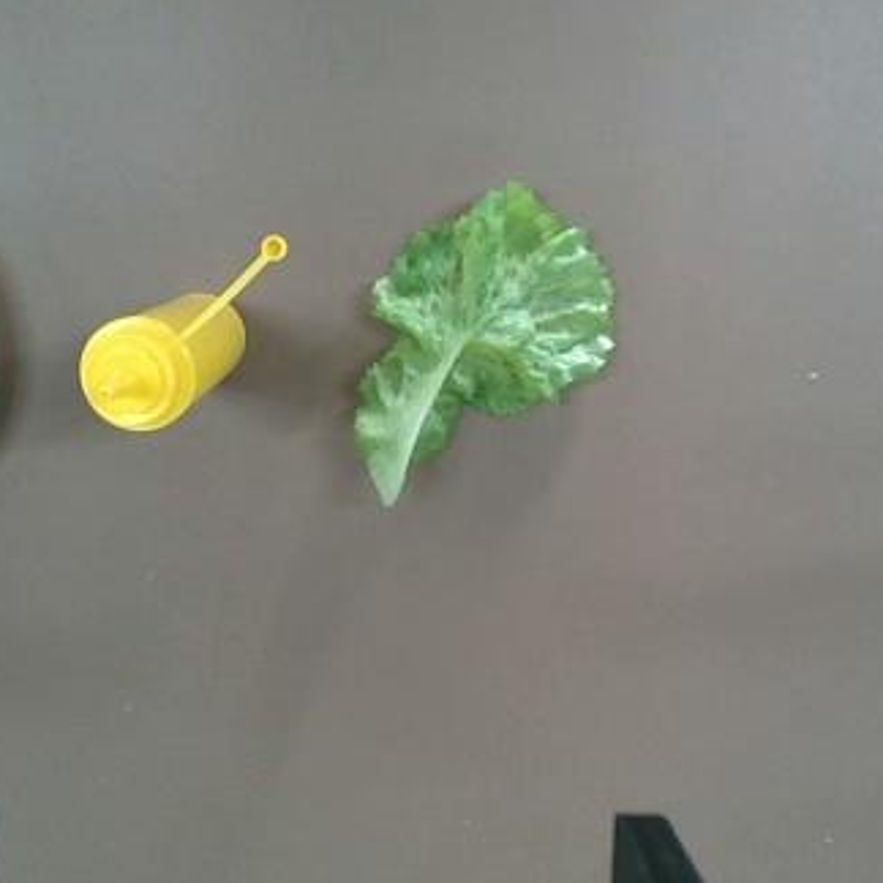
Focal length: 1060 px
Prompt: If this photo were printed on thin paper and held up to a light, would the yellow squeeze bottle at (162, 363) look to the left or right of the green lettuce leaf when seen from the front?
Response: left

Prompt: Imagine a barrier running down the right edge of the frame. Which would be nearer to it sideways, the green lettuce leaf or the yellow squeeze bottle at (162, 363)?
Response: the green lettuce leaf

